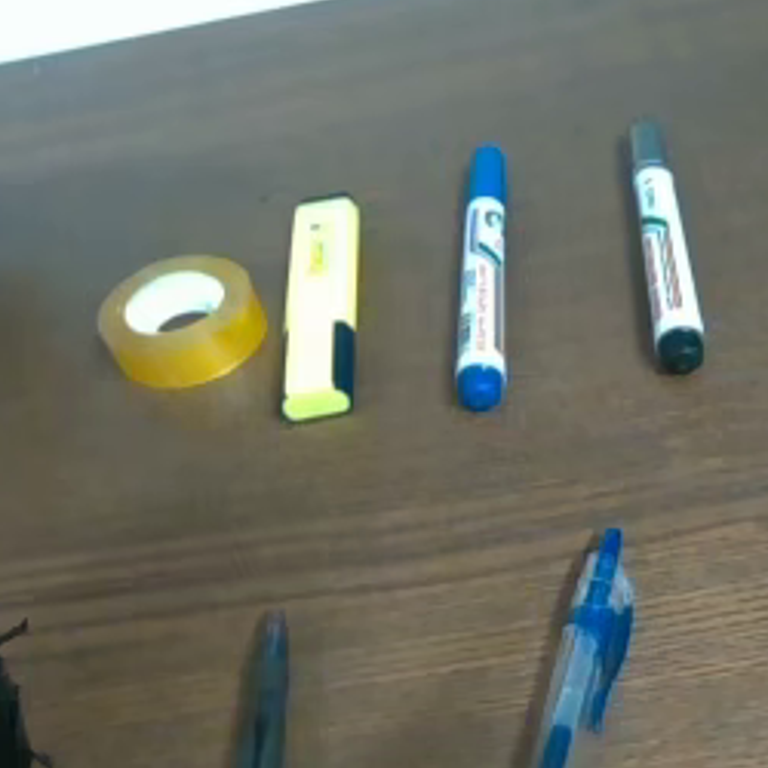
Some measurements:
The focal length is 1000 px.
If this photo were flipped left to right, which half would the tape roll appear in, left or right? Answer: Right
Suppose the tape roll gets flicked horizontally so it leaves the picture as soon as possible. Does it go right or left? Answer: Left
